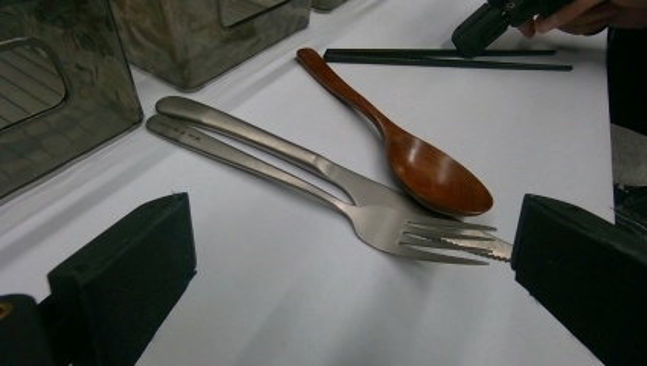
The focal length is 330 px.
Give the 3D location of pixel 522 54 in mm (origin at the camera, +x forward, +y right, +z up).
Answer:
(323, 195, 127)

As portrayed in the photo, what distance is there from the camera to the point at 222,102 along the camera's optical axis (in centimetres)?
21.9

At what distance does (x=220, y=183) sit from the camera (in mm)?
174

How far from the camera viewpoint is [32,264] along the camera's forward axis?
0.443 feet

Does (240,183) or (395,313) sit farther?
(240,183)

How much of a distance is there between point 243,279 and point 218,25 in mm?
162

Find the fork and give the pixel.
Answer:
(305, 189)

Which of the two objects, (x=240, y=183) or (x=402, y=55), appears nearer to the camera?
(x=240, y=183)

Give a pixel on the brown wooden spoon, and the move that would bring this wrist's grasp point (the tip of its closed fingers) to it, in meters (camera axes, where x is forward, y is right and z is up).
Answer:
(412, 153), offset (0.075, 0.041, 0.025)

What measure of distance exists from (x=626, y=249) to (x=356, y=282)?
10.1 cm

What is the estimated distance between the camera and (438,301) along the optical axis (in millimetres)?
146

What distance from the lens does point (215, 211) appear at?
0.163 m

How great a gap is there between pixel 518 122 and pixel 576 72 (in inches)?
5.19

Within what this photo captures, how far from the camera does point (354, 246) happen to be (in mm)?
159

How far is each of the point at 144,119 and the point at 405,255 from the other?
0.554ft

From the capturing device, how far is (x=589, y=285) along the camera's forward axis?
66 millimetres

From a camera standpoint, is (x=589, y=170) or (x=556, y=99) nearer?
(x=589, y=170)

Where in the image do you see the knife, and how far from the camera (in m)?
(260,144), 0.193 m

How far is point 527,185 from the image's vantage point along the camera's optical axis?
0.203 m

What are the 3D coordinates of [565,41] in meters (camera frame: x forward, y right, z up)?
(0.359, 0.264, 0.155)
